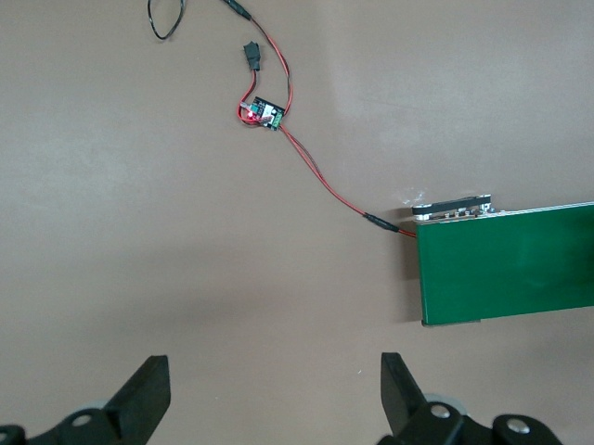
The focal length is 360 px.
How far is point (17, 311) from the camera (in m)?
0.60
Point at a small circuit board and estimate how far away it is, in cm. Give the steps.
Location: (266, 111)
Edges: (249, 106), (281, 120)
Size in pixels = √((281 - 249)² + (120 - 106)²) = 35 px
Physical size ≈ 5.1 cm
Depth = focal length · physical size / size in pixels = 360 · 5.1 / 35 = 52.5 cm
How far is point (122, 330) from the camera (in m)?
0.60
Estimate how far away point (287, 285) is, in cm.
58.6
